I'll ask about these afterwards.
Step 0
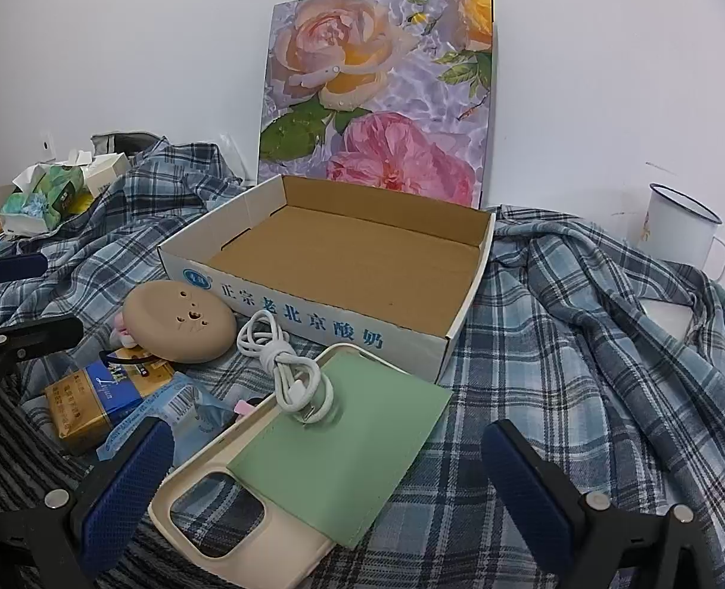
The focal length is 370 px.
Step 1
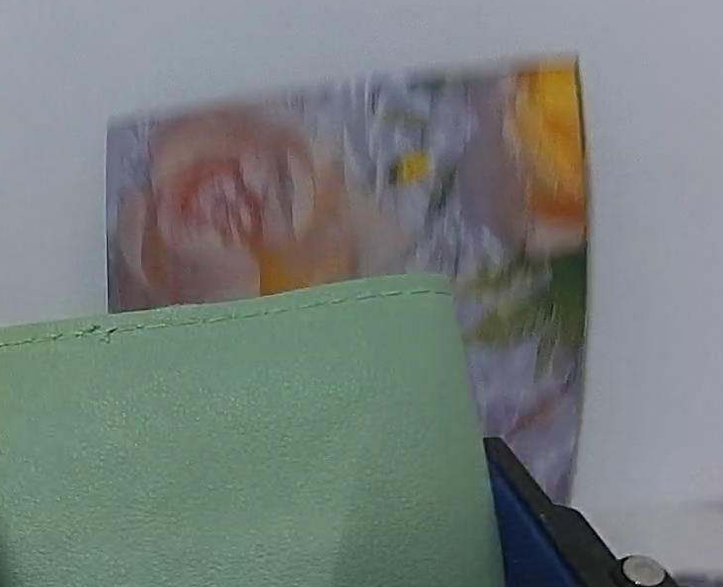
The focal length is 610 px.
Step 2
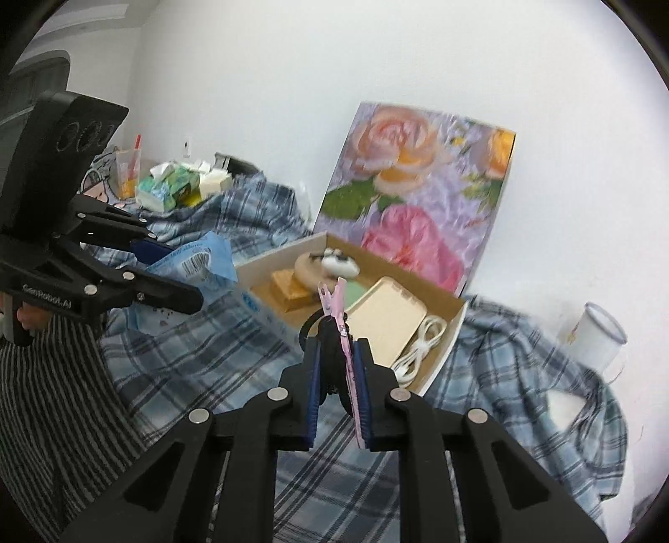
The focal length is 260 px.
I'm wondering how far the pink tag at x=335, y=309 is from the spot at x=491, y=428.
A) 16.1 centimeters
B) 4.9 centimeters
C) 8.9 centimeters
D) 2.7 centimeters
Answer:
C)
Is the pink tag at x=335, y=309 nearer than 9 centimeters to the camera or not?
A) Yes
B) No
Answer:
B)
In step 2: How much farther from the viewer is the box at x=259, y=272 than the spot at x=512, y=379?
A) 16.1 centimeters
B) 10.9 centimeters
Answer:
B)
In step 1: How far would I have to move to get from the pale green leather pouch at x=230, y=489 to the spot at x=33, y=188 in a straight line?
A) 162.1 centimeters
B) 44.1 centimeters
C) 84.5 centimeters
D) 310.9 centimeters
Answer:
B)
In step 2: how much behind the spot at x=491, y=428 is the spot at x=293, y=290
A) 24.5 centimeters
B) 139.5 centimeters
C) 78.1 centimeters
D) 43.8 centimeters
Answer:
A)
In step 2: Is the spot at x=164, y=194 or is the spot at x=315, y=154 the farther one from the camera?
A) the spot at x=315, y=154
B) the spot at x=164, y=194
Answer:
A)
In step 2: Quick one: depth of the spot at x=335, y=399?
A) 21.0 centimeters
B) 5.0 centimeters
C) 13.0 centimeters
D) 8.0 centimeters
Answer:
A)
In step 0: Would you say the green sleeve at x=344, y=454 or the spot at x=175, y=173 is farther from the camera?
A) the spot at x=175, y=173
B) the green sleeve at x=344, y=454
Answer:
A)
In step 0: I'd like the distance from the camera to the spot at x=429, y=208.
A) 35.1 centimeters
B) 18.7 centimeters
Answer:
A)
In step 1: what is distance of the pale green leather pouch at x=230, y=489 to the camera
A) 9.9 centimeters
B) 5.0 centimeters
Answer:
A)
